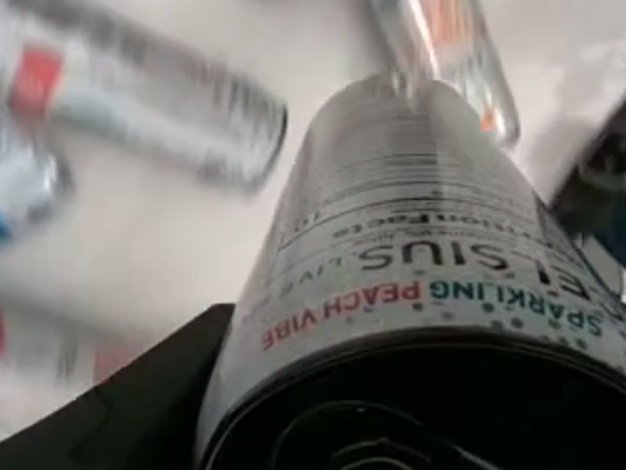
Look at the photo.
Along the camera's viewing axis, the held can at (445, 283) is 2.8 inches out.
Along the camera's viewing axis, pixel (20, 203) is 12.4 inches out.
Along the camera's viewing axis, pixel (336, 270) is 3.0 inches out.
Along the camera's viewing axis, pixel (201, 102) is 13.1 inches out.
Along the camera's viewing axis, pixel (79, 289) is 15.4 inches out.
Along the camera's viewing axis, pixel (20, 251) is 14.7 inches out.
